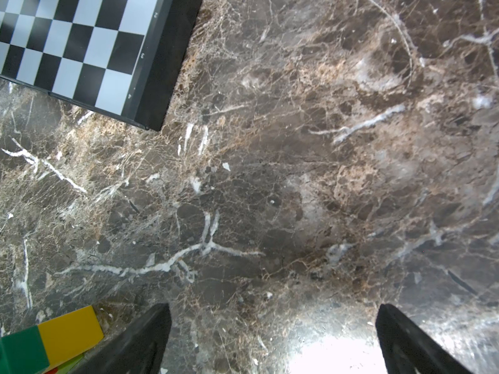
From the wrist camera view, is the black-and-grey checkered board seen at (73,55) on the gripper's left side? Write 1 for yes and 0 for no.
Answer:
1
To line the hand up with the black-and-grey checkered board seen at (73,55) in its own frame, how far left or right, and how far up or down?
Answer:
18.6 centimetres to the left, 10.7 centimetres up
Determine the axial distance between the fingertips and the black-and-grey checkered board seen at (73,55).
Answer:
16.3 centimetres
